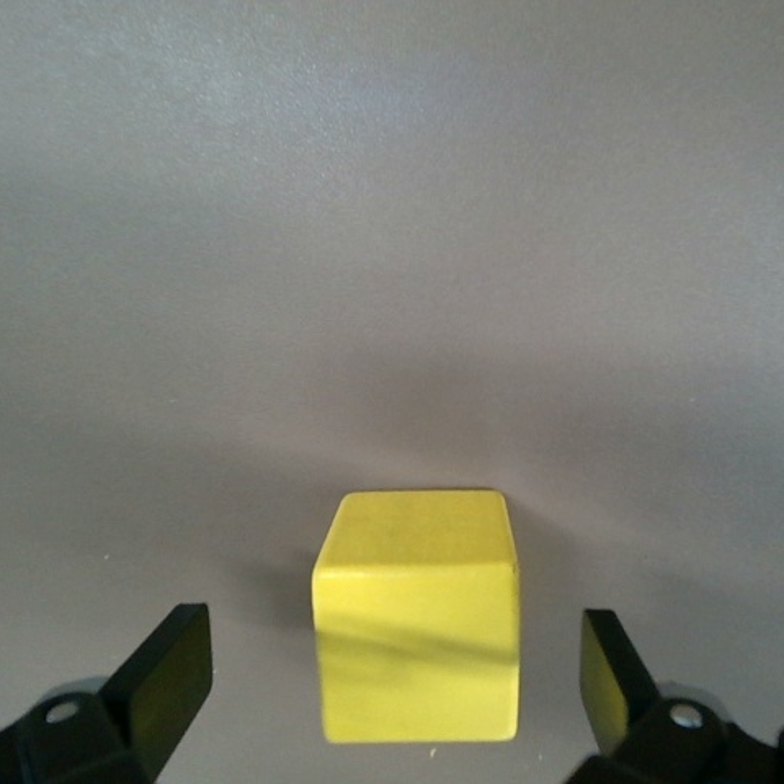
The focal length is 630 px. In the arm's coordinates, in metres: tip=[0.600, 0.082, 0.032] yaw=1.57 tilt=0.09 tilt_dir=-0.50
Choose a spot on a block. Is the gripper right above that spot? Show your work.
Block: at (415, 575)
Spot straight below the gripper: (401, 624)
Offset right in the image ≈ 0.005 m
Offset up in the image ≈ 0.018 m
Image right, in the arm's axes = (cos(yaw), sin(yaw)) = (cos(1.57), sin(1.57)) = (0.001, 1.000)
Image up, in the arm's axes = (-sin(yaw), cos(yaw)) = (-1.000, 0.001)
Move = offset right × image right + offset up × image up = 0.005 × (0.001, 1.000) + 0.018 × (-1.000, 0.001) = (-0.018, 0.005) m
Target = tip + move = (0.600, 0.082) + (-0.018, 0.005) = (0.582, 0.087) m
Distance to move = √((-0.018)² + 0.005²) = 0.019 m
Lined up (within 0.02 m)? 0.019 < 0.02, so yes
